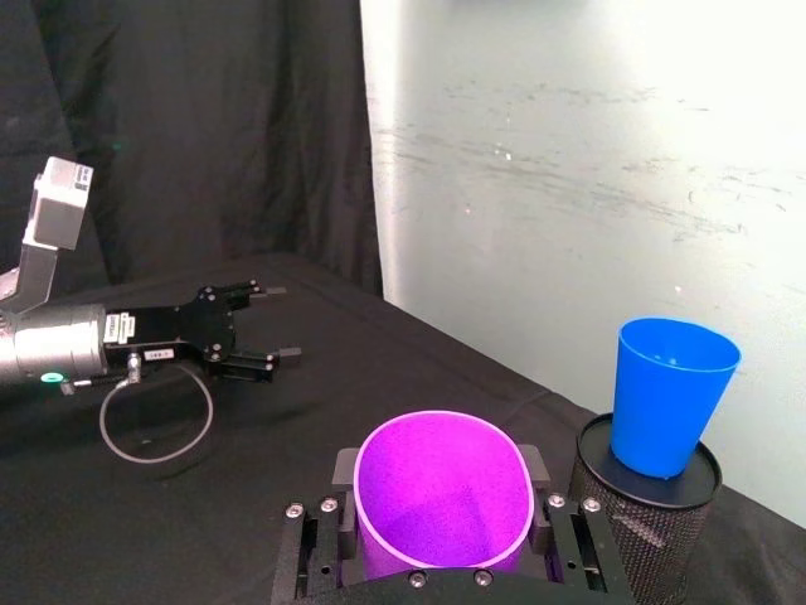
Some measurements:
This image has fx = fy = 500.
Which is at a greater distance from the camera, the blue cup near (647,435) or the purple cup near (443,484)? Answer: The blue cup
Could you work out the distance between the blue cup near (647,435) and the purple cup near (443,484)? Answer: 0.172 m
